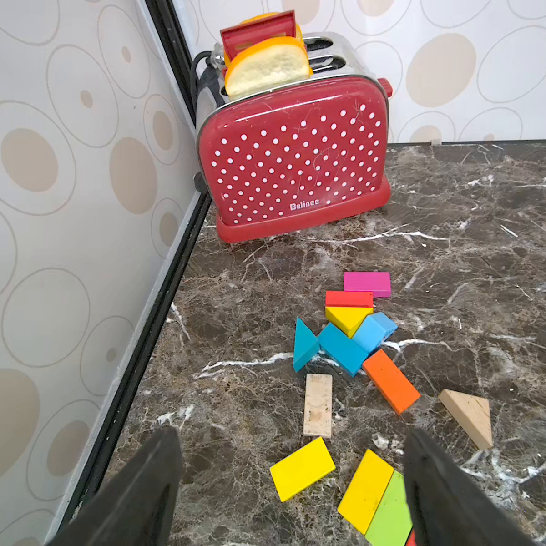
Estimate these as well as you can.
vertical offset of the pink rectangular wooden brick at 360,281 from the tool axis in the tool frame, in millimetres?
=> Down by 105 mm.
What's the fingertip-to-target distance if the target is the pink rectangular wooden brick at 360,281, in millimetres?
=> Approximately 328 mm.
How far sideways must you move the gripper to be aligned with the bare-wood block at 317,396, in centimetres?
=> Right by 3 cm.
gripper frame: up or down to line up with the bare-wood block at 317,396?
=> Down.
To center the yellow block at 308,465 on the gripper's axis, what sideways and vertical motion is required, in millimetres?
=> Right by 20 mm / down by 208 mm.
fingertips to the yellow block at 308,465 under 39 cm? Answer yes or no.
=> Yes.
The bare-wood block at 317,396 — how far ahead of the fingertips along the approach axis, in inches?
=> Approximately 7 in.
